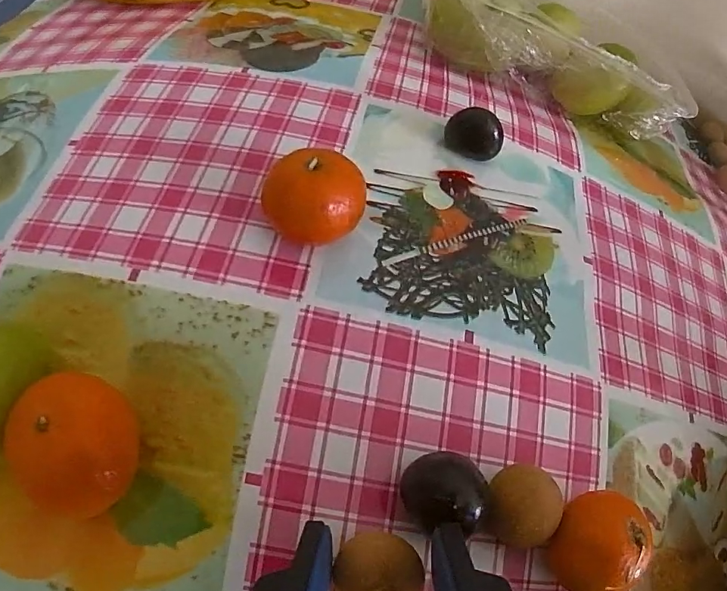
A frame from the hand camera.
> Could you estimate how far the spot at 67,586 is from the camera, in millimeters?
That's 99 millimeters.
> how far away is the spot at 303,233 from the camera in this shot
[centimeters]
Estimated at 16.0 centimeters.
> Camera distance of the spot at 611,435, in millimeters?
About 163 millimeters from the camera.
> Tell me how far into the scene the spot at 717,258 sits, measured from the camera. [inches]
About 9.7 inches.
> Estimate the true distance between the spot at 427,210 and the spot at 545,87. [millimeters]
About 151 millimeters apart.
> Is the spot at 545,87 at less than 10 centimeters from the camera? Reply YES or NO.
NO
